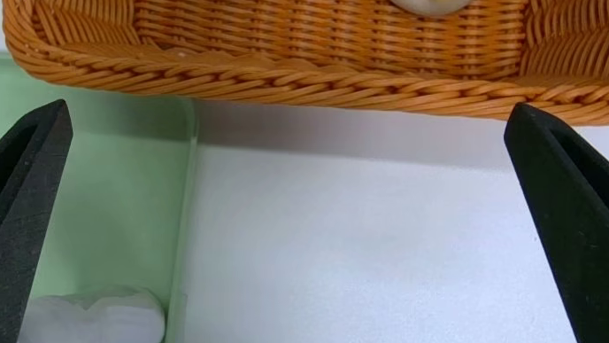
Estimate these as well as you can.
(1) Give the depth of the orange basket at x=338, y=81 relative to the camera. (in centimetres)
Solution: I'd say 24.3 centimetres.
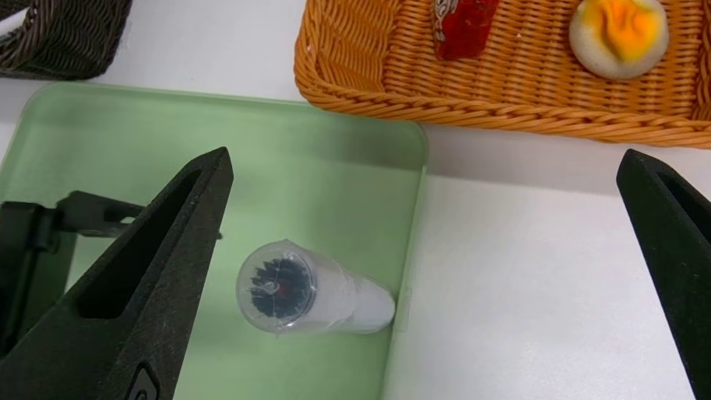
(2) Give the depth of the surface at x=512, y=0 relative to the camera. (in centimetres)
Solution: I'd say 38.4 centimetres.
